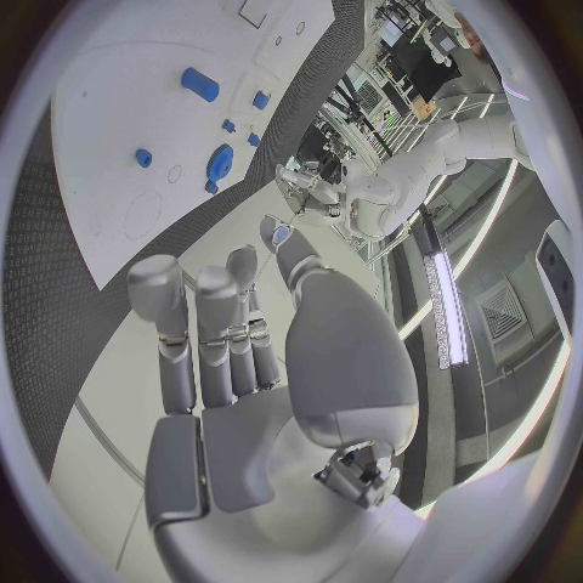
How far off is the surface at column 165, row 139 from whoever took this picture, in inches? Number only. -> 5.0
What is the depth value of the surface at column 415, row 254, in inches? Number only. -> 93.6
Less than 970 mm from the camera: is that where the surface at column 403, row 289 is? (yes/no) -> no
